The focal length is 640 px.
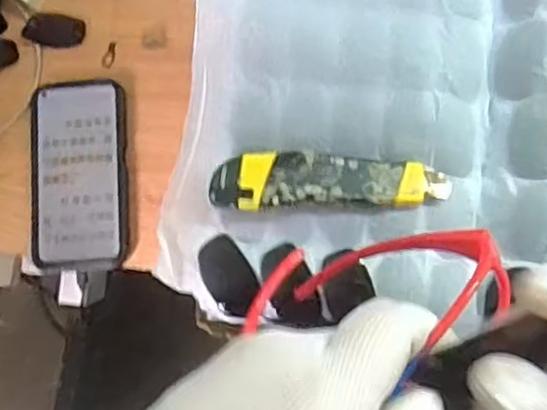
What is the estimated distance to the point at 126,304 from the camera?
74.7cm

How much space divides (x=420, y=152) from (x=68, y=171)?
1.014 feet

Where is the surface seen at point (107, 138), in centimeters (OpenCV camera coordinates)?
(-14.3, -5.8, 56.7)

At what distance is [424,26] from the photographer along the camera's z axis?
44.0cm

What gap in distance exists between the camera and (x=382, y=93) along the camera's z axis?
440 millimetres

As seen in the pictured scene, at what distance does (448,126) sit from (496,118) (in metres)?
0.04

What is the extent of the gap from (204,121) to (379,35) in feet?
0.45

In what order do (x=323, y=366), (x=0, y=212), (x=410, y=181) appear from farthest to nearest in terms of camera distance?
(x=0, y=212) > (x=410, y=181) > (x=323, y=366)

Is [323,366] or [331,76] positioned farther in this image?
[331,76]

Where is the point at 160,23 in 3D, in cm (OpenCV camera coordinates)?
(-10.2, -16.6, 58.9)

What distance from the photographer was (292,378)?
7.81 inches

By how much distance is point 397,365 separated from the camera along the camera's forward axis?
8.17 inches

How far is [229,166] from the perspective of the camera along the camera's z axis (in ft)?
1.42

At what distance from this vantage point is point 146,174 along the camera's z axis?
570mm

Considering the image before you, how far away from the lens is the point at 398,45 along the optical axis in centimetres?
44.0

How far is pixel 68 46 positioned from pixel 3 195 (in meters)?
0.14

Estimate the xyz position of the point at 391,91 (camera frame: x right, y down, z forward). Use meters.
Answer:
(0.082, -0.080, 0.439)

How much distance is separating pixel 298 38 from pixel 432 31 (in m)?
0.10

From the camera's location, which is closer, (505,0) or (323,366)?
(323,366)

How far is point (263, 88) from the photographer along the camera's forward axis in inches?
17.50

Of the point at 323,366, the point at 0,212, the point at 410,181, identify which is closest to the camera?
the point at 323,366

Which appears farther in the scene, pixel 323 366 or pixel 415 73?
pixel 415 73

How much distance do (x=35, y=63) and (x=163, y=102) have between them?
0.414 feet
